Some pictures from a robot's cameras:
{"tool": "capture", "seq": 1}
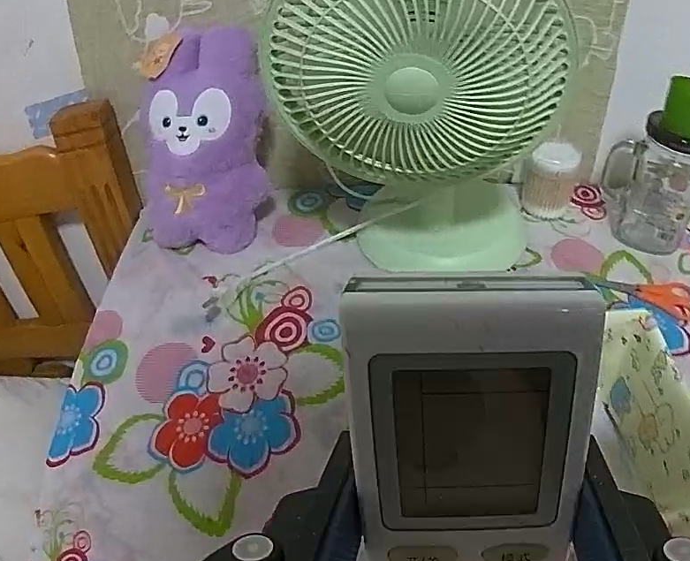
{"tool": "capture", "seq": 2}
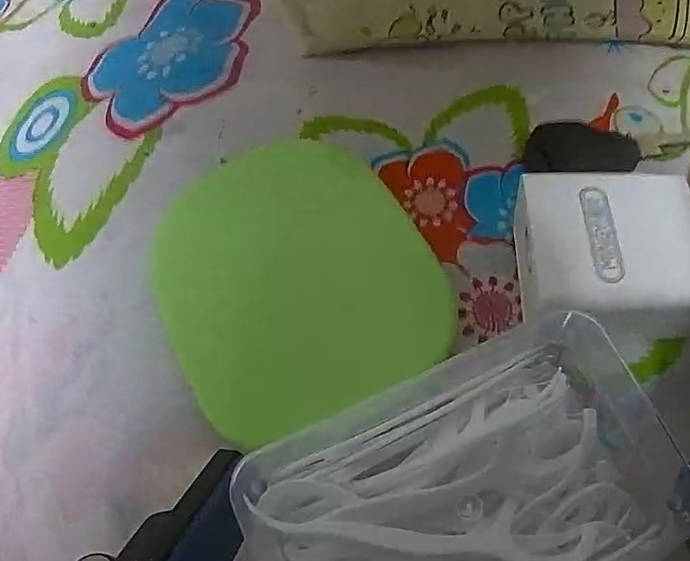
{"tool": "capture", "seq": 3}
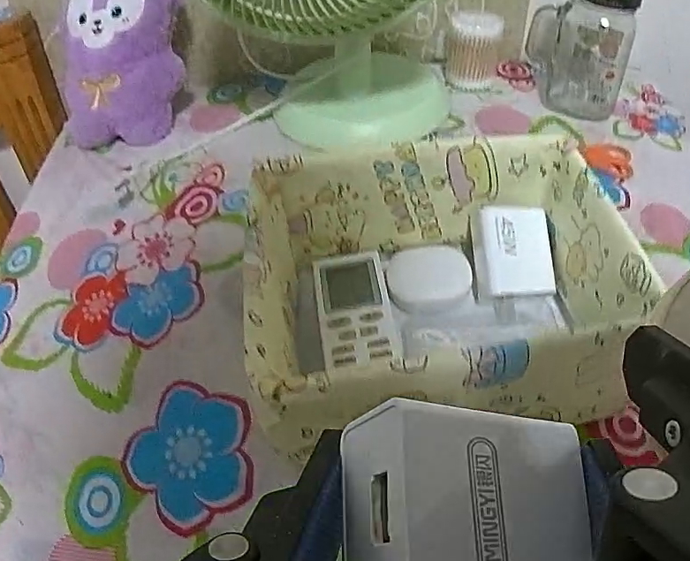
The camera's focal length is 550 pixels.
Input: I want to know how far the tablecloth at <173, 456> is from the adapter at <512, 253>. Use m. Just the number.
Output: 0.240
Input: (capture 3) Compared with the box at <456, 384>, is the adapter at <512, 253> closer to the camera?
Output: Nope.
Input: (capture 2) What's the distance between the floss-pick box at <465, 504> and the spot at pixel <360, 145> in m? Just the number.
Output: 0.115
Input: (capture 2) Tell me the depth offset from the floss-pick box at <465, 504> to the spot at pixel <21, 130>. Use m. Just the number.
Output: 0.112
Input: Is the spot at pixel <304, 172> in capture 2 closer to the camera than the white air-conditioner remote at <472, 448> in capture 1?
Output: Nope.
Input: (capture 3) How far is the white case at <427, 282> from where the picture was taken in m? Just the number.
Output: 0.338
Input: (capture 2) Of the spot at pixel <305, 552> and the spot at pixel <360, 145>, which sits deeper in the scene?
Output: spot at pixel <360, 145>
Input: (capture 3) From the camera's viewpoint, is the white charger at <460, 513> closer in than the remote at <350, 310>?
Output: Yep.
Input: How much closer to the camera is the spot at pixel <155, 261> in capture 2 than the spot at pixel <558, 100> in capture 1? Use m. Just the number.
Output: 0.187
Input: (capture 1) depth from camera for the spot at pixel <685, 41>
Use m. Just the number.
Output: 0.484
